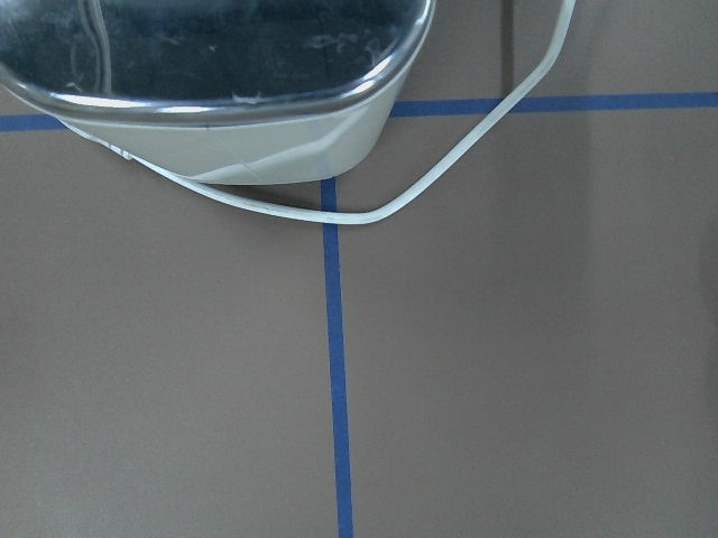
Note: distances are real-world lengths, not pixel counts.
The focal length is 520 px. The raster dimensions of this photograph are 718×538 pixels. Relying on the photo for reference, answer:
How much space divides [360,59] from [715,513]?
40.2 cm

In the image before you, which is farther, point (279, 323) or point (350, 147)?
point (279, 323)

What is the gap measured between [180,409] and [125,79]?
0.243 metres

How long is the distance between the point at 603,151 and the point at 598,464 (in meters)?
0.215

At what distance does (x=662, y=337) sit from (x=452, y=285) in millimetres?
151

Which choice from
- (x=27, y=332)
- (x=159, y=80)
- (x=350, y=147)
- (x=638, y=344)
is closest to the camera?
(x=159, y=80)

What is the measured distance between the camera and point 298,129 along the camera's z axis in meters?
0.182

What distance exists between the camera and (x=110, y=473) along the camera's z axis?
34.3cm

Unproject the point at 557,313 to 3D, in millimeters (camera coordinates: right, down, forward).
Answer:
(135, 29, 354)

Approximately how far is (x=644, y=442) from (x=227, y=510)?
11.40 inches

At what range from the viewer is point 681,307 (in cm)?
35.9

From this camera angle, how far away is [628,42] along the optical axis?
34.9cm

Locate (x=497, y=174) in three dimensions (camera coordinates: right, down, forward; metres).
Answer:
(0.093, -0.065, 0.348)

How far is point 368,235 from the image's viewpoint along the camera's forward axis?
13.59 inches

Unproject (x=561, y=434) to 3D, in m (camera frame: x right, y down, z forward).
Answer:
(0.139, 0.112, 0.358)

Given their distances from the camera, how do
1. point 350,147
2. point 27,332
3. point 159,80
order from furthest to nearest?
1. point 27,332
2. point 350,147
3. point 159,80

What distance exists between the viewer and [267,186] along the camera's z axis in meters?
0.339

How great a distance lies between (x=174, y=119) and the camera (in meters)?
0.163

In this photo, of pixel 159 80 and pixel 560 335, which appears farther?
pixel 560 335

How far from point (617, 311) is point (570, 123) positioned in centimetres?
13.1

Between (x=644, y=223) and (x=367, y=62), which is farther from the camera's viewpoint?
(x=644, y=223)

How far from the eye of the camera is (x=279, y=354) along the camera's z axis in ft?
1.132

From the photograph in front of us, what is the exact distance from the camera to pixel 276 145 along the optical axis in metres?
0.205
